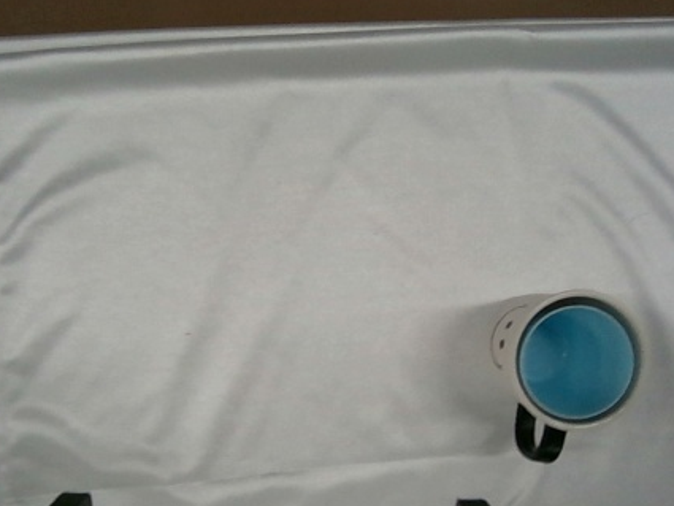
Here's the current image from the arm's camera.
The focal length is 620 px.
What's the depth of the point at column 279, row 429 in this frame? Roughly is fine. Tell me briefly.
Looks like 487 mm.
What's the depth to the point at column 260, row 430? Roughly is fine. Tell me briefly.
Estimated at 486 mm.
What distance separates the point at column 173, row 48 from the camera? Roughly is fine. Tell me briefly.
499 mm from the camera.
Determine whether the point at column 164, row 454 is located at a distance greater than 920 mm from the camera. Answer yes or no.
no
